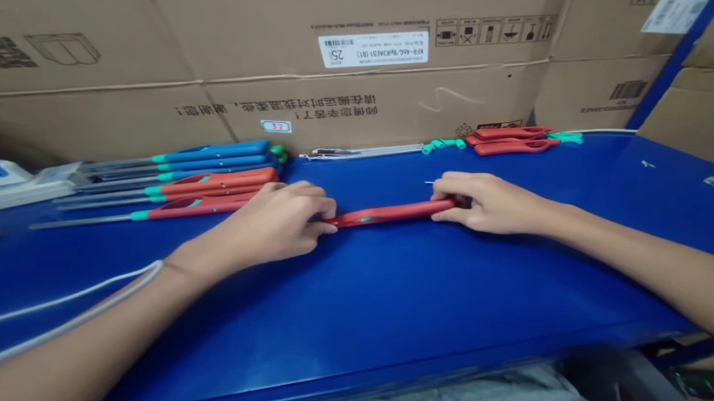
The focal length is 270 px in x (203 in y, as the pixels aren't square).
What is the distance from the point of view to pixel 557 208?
22.5 cm

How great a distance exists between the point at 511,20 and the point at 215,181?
0.48m

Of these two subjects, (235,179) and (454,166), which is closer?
(235,179)

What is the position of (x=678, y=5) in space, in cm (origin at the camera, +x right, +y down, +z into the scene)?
(45.5, -36.4, 28.1)

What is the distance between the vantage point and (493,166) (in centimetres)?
44.1

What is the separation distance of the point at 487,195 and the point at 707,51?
18.78 inches

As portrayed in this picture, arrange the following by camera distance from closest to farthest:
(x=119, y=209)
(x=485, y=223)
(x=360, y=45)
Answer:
(x=485, y=223) < (x=360, y=45) < (x=119, y=209)

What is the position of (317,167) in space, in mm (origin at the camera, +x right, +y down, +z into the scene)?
(-63, -76, 477)

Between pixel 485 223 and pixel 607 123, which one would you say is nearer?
pixel 485 223

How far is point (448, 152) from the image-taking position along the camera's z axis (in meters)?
0.45

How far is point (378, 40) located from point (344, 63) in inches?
2.32

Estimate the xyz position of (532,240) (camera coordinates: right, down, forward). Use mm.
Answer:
(190, 57, 279)

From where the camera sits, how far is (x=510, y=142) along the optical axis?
1.387 ft

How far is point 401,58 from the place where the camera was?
1.128 feet

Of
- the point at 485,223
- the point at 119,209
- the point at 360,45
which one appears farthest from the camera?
the point at 119,209

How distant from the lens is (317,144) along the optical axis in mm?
472

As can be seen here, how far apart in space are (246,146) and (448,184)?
0.29 m

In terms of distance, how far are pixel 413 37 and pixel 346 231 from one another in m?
0.34

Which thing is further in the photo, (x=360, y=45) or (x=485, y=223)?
(x=360, y=45)

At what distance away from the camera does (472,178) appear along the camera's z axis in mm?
254

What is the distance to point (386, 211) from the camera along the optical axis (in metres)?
0.30

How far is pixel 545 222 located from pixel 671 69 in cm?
49.2

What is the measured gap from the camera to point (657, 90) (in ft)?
1.25
